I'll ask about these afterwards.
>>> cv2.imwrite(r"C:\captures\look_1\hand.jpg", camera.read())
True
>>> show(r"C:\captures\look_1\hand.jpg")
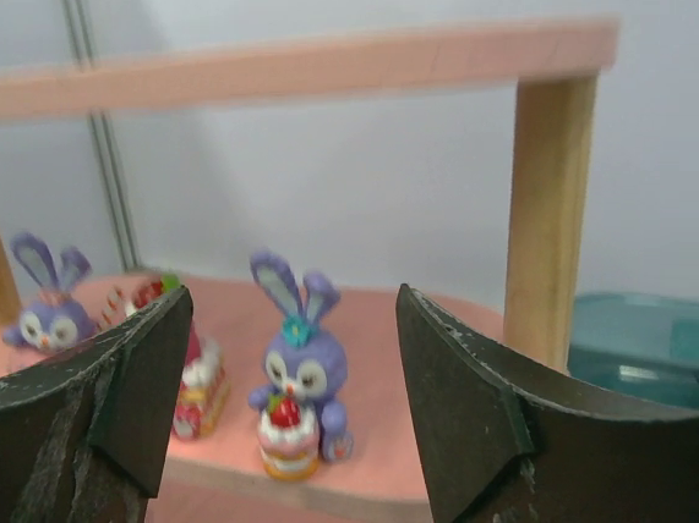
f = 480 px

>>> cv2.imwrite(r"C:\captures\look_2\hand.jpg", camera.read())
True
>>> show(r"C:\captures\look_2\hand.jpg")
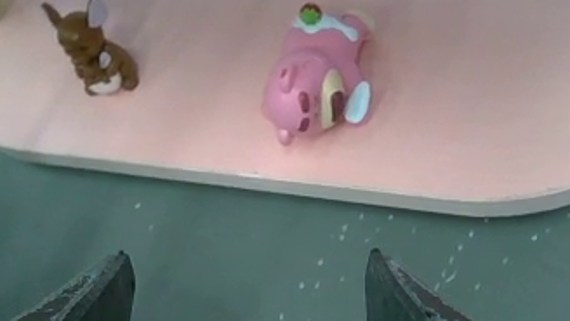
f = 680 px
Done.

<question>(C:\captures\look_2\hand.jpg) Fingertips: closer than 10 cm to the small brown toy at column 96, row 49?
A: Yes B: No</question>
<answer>B: No</answer>
